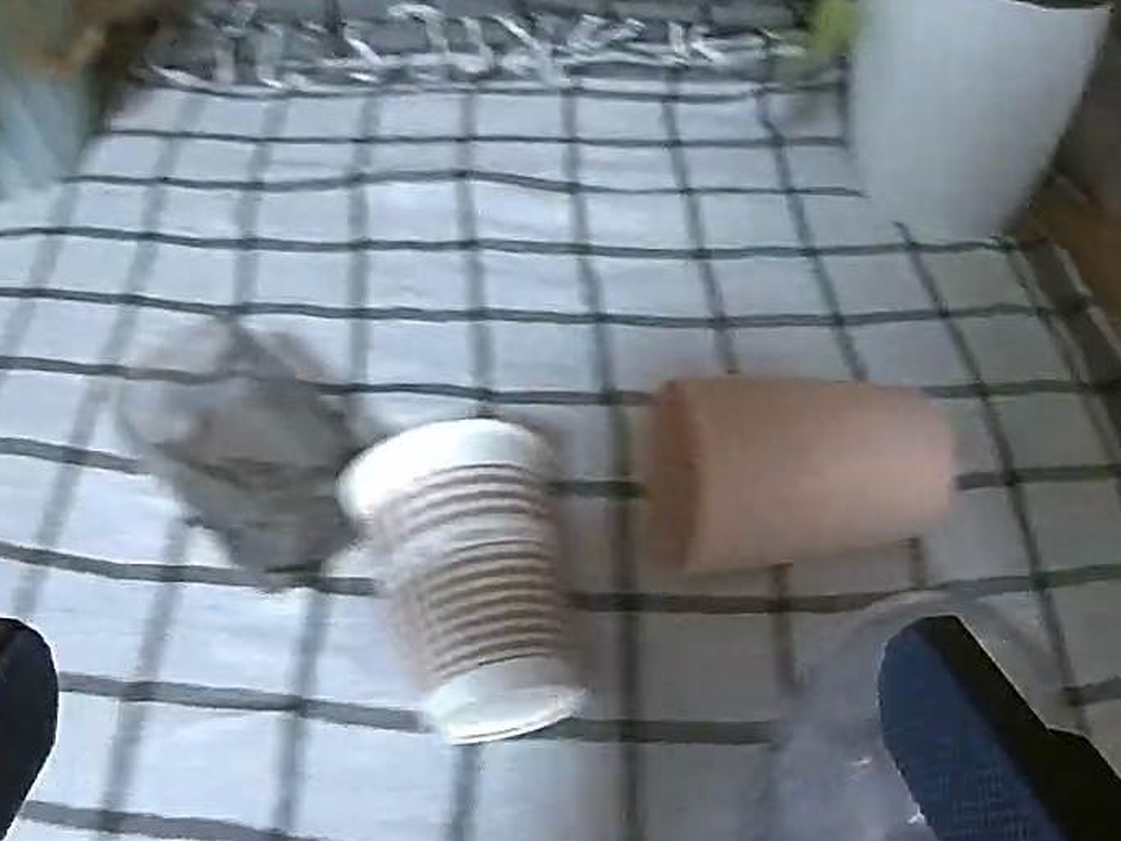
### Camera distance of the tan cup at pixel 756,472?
The estimated depth of the tan cup at pixel 756,472 from the camera is 32.7 cm.

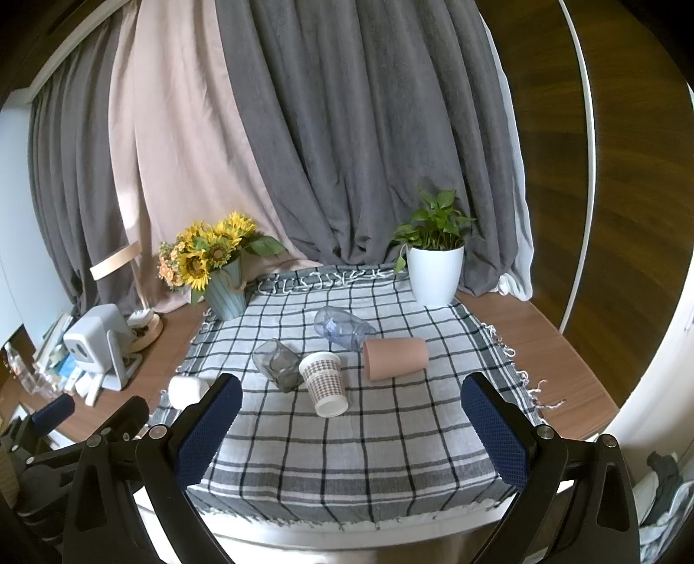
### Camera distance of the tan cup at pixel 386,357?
The estimated depth of the tan cup at pixel 386,357 from the camera is 42.8 cm.

